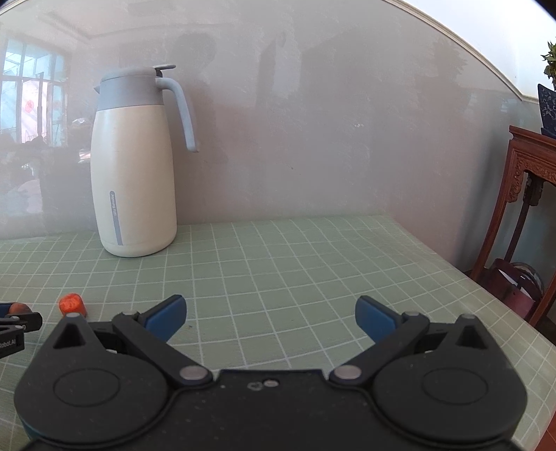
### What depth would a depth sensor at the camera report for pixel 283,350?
22.2 cm

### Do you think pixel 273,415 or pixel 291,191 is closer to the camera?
pixel 273,415

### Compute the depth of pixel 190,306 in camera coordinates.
26.4 cm

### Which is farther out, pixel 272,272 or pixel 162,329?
pixel 272,272

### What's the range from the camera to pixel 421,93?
51.4 cm

